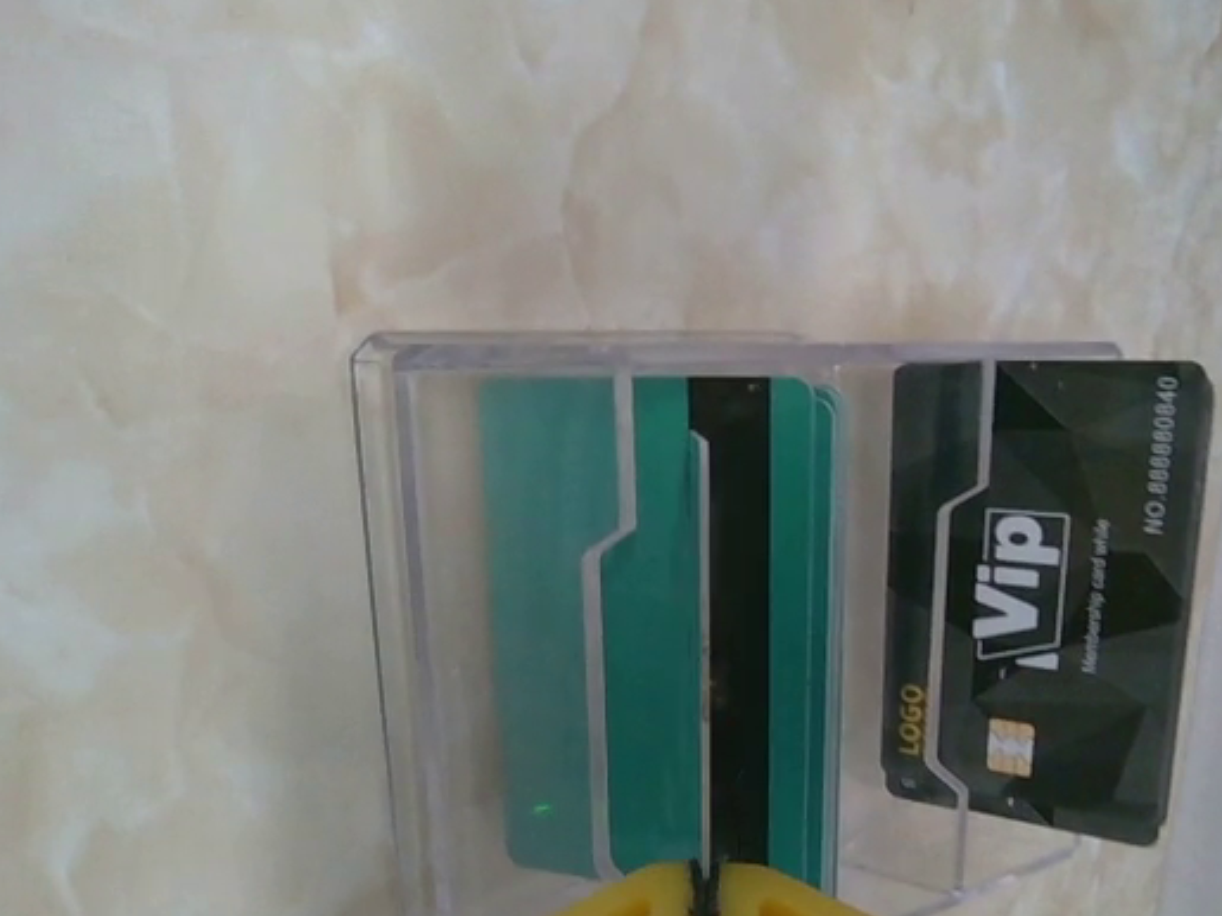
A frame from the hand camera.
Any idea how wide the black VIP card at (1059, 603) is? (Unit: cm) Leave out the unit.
5.3

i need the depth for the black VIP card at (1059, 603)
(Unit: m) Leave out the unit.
0.173

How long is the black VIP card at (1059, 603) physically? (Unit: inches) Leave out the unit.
3.5

